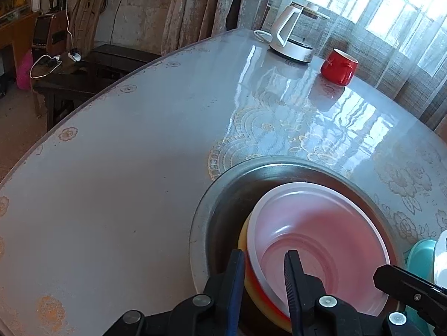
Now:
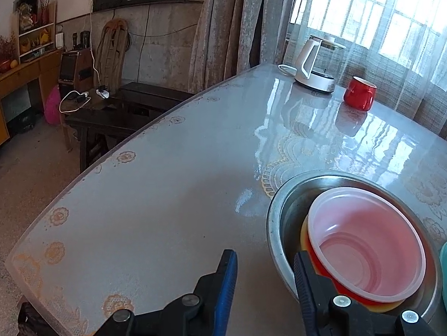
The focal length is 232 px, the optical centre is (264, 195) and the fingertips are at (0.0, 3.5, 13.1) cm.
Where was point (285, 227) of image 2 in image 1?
[218, 225]
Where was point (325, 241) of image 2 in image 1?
[274, 242]
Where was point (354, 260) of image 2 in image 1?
[307, 266]
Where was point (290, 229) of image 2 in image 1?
[227, 227]
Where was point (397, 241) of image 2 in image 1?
[358, 245]
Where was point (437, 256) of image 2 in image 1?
[403, 260]
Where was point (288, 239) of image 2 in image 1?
[223, 238]
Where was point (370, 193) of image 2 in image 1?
[331, 190]
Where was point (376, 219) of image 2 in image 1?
[335, 220]
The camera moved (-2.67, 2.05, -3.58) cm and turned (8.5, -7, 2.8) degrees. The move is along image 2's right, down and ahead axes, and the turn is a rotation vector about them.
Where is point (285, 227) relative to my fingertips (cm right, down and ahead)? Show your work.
Same point in image 1: (218, 225)
Lens distortion: small
With the camera's turn undone = (218, 225) rotated by (-8.5, 7, -2.8) degrees = (248, 262)
Disparity in x = 248 − 285 = -37 px
Pixels from centre = 248 − 264 = -16 px
Depth = (focal length × move right − pixels from centre × move ahead) ÷ disparity = (232 × (-2.67) − (-16) × (-3.58)) ÷ (-37) = (-619.44 − 57.28) ÷ (-37) = -676.72 ÷ (-37) = 18.3 cm
Right of the camera = (x − centre x) × depth ÷ focal length = (285 − 264) × 18.3 ÷ 232 = 1.7 cm
Down from the camera = (y − centre y) × depth ÷ focal length = (227 − 195) × 18.3 ÷ 232 = 2.5 cm
Offset = (right, down, depth) − fingertips = (1.7, 2.5, 18.3) − (0.0, 3.5, 13.1) = (1.7, -1.0, 5.2) cm
If I closed now, would that point be between the fingertips? no
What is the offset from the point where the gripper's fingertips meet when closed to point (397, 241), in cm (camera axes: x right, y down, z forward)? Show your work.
Same point in image 1: (358, 245)
Lens distortion: significant, but it mostly cancels in the depth
With the camera's turn undone = (358, 245) rotated by (-8.5, 7, -2.8) degrees = (402, 281)
Disparity in y = 281 − 241 = 40 px
Pixels from centre = 281 − 195 = 86 px
Depth = (focal length × move down − pixels from centre × move ahead) ÷ disparity = (232 × 2.05 − 86 × (-3.58)) ÷ 40 = (475.6 − (-307.88)) ÷ 40 = 783.48 ÷ 40 = 19.6 cm
Right of the camera ≈ 12.9 cm
Down from the camera ≈ 4.5 cm
Offset = (right, down, depth) − fingertips = (12.9, 4.5, 19.6) − (0.0, 3.5, 13.1) = (12.9, 1.0, 6.5) cm
If I closed now, would that point be between the fingertips? no
